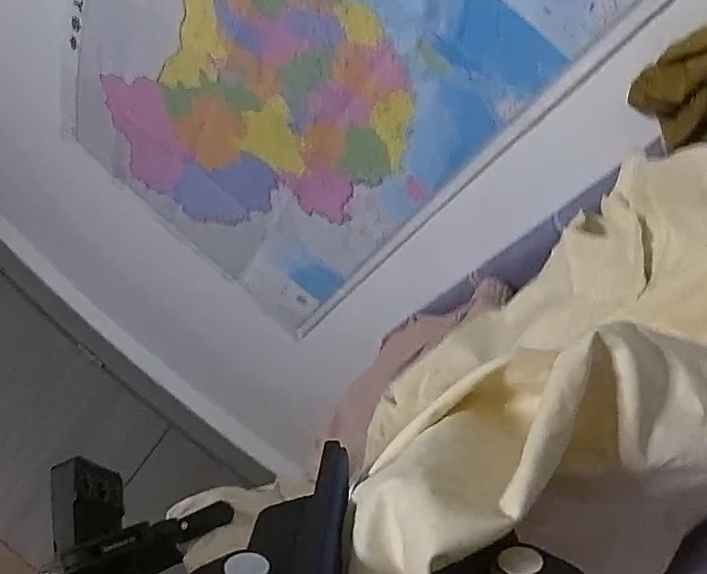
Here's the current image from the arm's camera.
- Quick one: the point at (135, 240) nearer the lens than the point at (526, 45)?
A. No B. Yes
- A
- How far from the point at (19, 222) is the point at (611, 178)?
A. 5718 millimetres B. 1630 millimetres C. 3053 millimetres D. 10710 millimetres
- B
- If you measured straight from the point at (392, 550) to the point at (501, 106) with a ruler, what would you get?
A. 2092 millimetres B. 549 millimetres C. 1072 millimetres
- B
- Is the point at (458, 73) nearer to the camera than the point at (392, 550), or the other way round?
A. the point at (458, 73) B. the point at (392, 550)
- B
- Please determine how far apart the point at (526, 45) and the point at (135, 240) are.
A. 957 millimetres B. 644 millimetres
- A
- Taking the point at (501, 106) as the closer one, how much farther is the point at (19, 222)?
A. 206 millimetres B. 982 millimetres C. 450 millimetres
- B
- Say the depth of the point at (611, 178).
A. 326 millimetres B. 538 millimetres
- B
